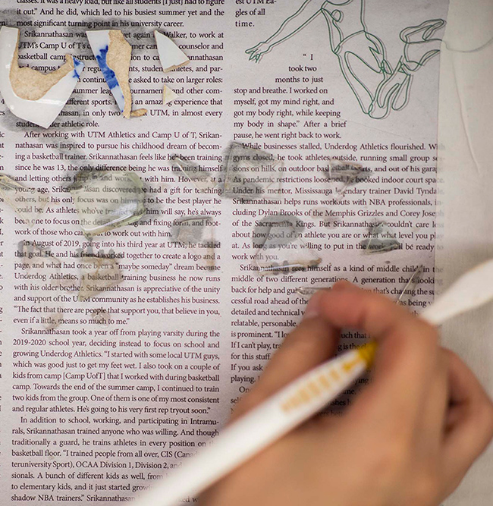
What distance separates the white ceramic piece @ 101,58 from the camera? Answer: 25.4 cm
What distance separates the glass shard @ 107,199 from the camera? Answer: 25.4 cm
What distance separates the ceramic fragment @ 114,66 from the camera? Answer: 25.3 cm
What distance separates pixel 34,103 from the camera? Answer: 25.4 cm
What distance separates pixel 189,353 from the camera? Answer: 25.5 cm
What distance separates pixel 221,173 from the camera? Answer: 25.4 cm
